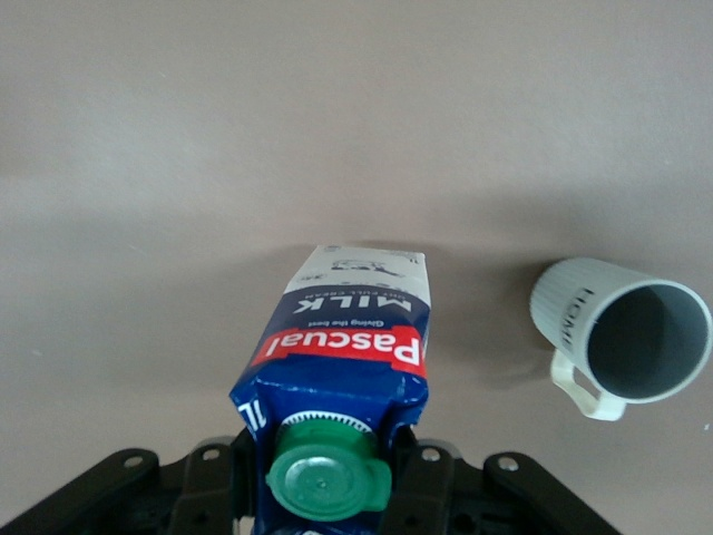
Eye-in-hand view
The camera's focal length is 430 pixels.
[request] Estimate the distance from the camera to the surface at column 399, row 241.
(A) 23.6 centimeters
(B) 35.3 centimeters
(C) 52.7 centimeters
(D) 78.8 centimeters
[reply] B
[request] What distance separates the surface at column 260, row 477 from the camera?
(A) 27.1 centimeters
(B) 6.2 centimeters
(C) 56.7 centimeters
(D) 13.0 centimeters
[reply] D
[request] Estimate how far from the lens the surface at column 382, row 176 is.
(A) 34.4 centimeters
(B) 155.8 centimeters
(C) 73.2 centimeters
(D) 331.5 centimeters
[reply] A
